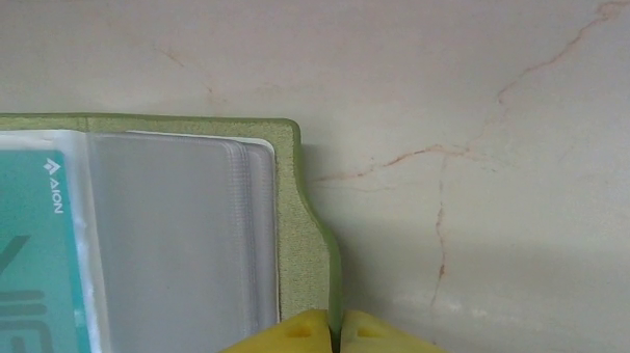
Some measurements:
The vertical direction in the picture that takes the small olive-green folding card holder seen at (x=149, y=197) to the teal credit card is down.
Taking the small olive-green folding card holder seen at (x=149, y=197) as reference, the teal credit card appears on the left side in the photo.
